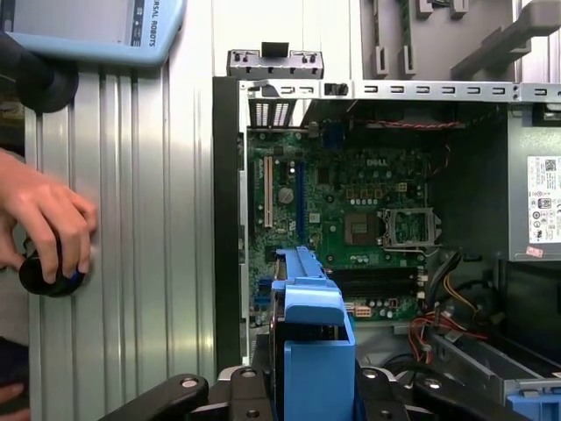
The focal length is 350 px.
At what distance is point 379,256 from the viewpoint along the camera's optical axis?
1.446 feet

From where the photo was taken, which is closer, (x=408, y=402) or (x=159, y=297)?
(x=408, y=402)

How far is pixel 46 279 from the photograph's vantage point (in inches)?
14.75

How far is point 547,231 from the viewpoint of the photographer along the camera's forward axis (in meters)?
0.308

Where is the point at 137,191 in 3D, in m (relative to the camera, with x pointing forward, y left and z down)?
(0.443, 0.184, -0.030)

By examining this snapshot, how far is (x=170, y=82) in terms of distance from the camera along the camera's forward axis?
1.459ft

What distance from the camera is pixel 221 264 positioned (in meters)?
0.277

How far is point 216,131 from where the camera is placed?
0.275 m

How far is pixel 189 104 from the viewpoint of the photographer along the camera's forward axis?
1.465 ft

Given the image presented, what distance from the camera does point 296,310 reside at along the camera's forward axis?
108 mm

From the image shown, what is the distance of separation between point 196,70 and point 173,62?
3.2cm

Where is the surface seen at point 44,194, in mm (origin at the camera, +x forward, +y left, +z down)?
(383, 264, -23)

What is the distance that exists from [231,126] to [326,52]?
0.253 metres

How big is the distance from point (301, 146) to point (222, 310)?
0.778 ft

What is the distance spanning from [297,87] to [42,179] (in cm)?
32.7

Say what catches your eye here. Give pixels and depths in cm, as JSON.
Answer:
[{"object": "black knob", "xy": [31, 277], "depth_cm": 38.6}]

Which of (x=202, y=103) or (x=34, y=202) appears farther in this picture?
(x=202, y=103)

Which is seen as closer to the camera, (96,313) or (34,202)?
(34,202)
